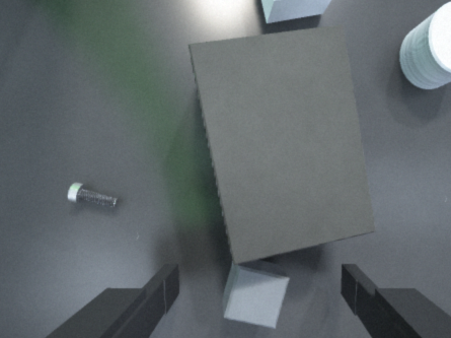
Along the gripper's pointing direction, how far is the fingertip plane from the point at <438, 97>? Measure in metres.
0.041 m
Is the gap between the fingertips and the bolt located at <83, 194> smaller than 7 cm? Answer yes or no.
no
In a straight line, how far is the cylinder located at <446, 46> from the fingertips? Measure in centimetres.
17.8 cm
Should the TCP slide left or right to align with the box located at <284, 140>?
right
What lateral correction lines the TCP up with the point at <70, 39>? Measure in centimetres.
left: 11.0 cm
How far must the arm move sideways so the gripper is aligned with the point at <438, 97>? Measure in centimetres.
right: 12.6 cm
